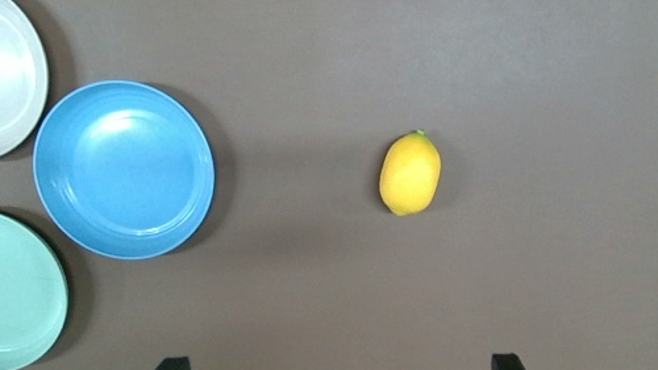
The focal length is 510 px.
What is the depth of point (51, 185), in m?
0.56
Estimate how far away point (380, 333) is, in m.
0.61
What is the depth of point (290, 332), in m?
0.61
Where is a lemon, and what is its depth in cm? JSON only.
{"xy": [409, 171], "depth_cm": 49.9}
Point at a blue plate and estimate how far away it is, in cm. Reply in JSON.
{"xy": [123, 169], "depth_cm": 57.2}
